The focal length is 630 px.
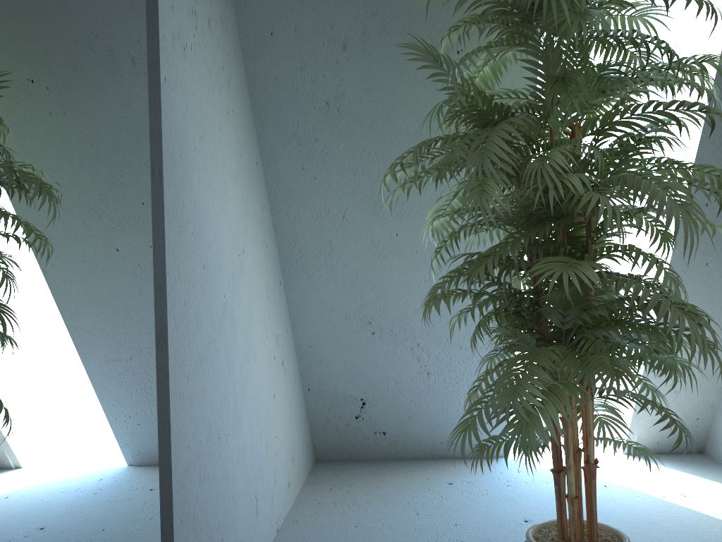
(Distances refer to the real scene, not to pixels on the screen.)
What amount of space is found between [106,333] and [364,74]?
5.06ft

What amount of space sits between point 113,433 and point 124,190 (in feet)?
1.68

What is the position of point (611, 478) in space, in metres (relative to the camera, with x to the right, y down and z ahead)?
(1.26, 1.05, 3.15)

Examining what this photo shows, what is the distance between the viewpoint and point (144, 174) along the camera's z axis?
146cm

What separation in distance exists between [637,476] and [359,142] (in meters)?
2.20

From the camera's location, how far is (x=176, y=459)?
5.06 ft

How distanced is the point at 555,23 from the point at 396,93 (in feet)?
3.28

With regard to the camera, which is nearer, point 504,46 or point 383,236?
point 504,46

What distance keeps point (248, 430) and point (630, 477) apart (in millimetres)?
2053

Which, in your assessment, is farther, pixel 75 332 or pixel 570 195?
pixel 570 195

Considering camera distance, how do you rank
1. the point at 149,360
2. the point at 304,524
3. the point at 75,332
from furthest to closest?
the point at 304,524
the point at 149,360
the point at 75,332

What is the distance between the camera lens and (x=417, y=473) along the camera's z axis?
3.39 metres

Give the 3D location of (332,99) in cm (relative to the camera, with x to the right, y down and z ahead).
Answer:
(-11, -67, 247)

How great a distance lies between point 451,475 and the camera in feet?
10.9

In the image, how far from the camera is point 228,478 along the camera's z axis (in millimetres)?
1961

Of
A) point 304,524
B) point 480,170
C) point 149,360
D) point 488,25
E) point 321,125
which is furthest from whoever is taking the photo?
point 304,524

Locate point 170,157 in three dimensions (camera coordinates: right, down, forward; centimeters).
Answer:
(-48, -29, 159)

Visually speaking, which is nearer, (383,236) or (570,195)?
(570,195)

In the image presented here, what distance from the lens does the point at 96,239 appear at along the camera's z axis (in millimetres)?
1224

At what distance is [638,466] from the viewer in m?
3.34

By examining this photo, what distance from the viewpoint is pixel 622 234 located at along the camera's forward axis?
157 centimetres

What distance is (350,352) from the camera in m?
3.22

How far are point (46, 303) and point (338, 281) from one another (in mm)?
1970
